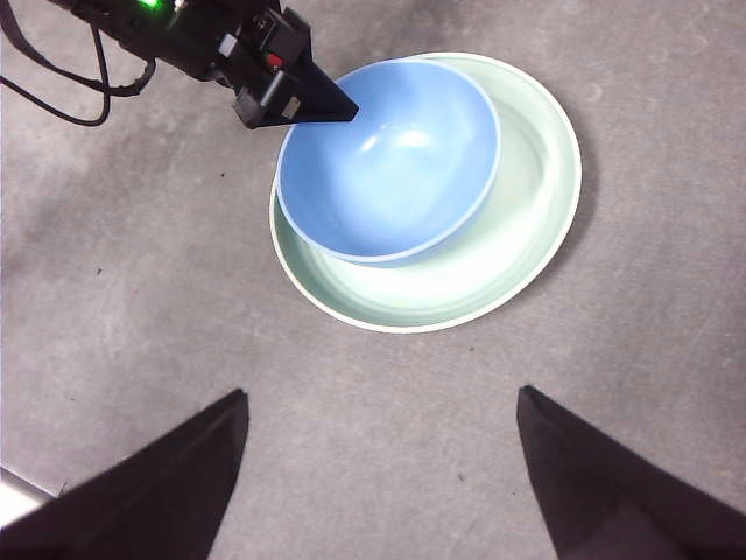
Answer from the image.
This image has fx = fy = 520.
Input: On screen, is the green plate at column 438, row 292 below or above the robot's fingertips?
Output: above
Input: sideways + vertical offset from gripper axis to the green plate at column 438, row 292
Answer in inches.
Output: 1.3 in right / 2.1 in down
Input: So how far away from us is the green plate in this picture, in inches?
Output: 12.7 in
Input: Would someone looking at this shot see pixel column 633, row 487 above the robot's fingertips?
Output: no
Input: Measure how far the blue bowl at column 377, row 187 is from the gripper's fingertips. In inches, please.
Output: 10.1 in
